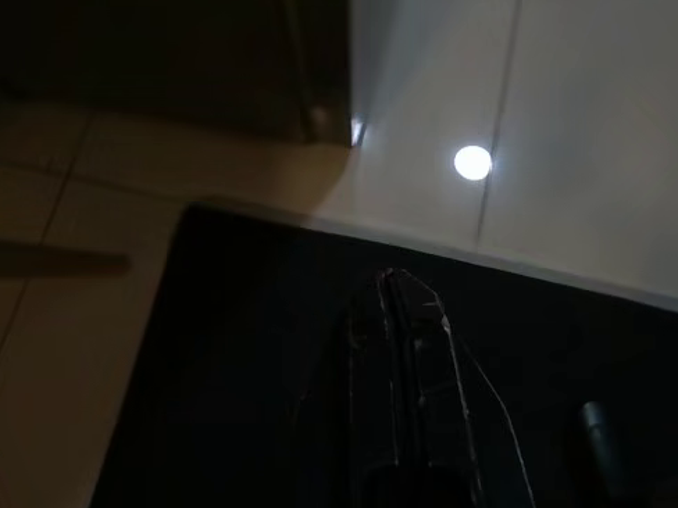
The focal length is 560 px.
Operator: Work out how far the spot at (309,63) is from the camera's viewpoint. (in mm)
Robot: ~562 millimetres
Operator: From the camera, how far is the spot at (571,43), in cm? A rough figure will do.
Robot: ~84 centimetres
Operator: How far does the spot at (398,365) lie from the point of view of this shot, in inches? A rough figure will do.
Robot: ~3 inches
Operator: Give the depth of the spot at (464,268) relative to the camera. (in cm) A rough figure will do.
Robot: ~77 centimetres
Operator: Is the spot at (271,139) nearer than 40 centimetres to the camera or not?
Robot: No
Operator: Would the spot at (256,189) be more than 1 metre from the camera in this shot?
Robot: No
